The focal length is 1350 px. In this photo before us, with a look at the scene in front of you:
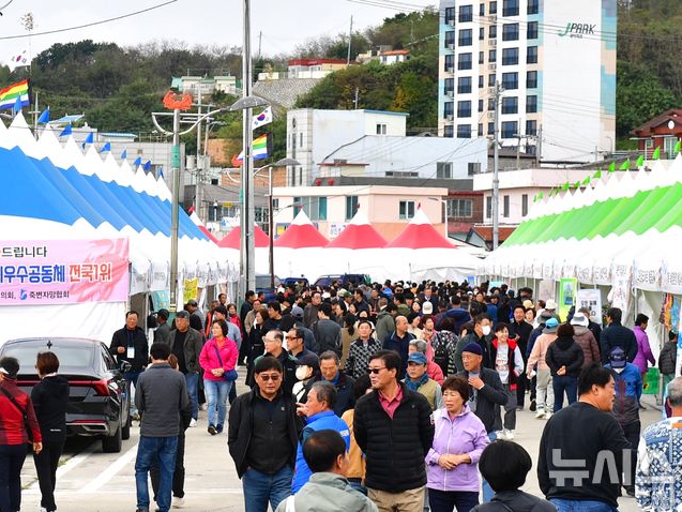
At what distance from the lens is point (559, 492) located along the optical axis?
844 cm

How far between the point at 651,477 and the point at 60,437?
22.0ft

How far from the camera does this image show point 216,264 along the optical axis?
40589 millimetres

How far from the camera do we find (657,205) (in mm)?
28627

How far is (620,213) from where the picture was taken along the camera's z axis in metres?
32.3

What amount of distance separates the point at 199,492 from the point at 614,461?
7154mm

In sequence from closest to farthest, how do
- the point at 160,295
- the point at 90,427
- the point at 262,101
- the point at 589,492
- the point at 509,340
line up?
the point at 589,492, the point at 90,427, the point at 509,340, the point at 160,295, the point at 262,101

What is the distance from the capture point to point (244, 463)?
997 cm

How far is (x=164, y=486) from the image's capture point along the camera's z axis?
12.9m

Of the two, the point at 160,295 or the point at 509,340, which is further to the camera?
the point at 160,295

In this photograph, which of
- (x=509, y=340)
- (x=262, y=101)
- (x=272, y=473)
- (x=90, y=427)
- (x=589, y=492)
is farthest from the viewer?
(x=262, y=101)

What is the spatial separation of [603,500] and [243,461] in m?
2.77

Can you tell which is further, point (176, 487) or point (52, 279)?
point (52, 279)

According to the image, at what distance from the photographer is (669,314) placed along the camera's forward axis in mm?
22963

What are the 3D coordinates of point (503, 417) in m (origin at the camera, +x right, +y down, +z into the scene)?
(2.42, 2.40, 20.09)

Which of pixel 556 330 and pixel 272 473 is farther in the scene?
pixel 556 330

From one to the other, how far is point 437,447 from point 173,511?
4360mm

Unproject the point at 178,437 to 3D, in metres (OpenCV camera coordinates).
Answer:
(-1.63, 1.82, 13.54)

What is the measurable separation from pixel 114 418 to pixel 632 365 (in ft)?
21.9

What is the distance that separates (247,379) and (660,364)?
8790 millimetres

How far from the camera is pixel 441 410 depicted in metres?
10.0

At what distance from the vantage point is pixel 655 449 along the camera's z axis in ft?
27.2

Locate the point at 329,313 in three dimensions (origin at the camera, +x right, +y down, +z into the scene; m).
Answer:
(-0.18, 0.89, 21.11)
